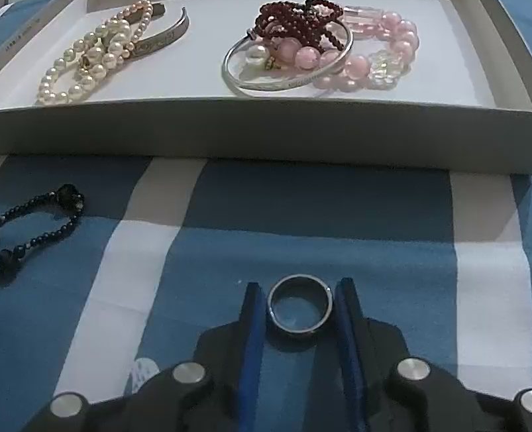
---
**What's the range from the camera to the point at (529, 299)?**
116 mm

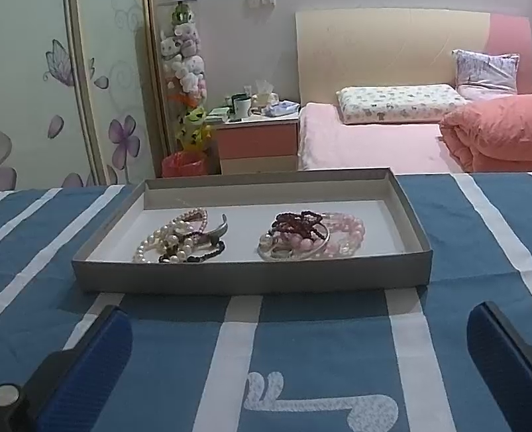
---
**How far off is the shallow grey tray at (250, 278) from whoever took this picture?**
335 mm

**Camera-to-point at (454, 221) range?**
420 mm

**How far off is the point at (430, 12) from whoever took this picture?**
1986 mm

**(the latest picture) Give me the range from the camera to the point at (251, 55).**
2264 mm

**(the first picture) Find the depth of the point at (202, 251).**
148 mm

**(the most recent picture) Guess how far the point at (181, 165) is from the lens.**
2187 mm

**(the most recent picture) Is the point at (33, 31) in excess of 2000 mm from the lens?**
no

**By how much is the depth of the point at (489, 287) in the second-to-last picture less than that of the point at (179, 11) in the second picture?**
1921 mm

